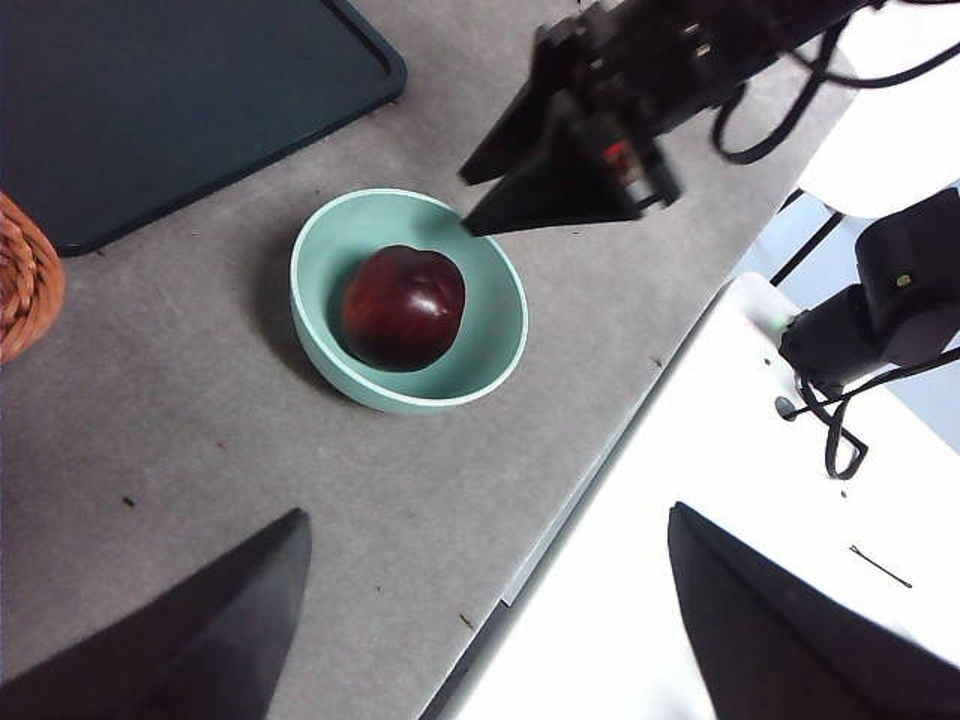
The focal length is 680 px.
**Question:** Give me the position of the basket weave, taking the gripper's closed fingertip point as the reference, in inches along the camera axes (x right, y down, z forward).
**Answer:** (-6.6, -2.5, 4.9)

